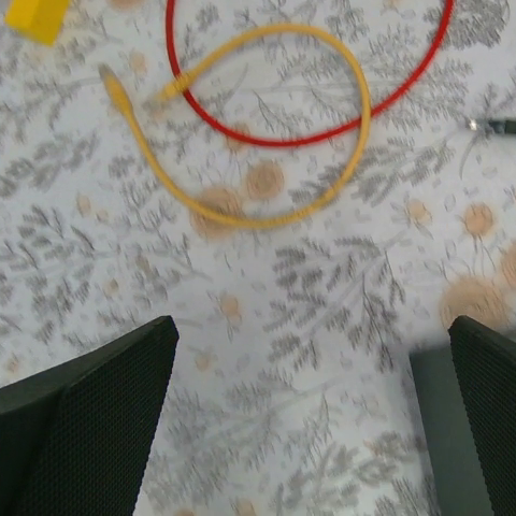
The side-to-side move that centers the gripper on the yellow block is 22.1 centimetres to the left.
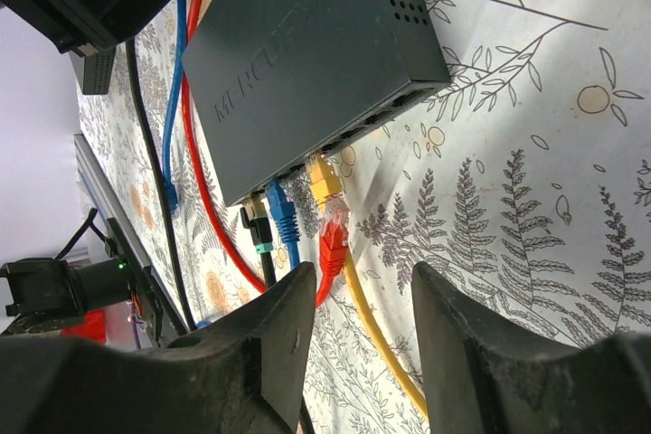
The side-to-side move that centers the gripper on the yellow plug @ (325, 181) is 1.7 centimetres to the left.
